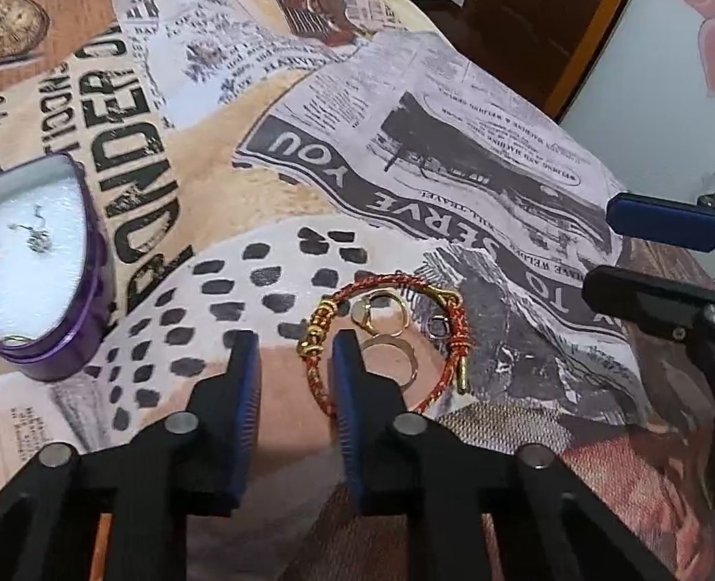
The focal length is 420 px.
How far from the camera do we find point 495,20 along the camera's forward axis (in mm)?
1702

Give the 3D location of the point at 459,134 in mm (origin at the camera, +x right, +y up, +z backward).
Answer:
(73, 105, -271)

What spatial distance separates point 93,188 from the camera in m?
0.187

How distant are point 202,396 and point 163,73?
237 mm

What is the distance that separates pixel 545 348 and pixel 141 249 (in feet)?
0.601

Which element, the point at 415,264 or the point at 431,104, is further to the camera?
the point at 431,104

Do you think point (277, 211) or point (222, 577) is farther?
point (277, 211)

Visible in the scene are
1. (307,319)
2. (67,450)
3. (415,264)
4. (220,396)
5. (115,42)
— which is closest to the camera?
(67,450)

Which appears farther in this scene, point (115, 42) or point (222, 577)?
point (115, 42)

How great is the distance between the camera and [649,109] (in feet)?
2.854

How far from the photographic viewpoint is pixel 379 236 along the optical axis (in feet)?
0.564

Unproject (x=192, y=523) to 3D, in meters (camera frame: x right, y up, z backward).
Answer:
(-0.044, -0.068, -0.100)

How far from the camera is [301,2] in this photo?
44.2cm

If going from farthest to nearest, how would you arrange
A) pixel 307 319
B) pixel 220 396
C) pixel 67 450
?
pixel 307 319 → pixel 220 396 → pixel 67 450

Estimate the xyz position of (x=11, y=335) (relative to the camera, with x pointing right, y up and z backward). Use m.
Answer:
(-0.126, -0.022, -0.116)

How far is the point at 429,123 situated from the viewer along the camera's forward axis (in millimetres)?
266

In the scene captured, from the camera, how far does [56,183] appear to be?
151 millimetres

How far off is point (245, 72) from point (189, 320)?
0.179 m

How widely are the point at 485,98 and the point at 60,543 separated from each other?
0.362 meters

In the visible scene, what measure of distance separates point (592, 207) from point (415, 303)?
186mm

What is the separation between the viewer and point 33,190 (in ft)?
0.492

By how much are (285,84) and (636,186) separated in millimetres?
1176

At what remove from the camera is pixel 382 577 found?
96 millimetres
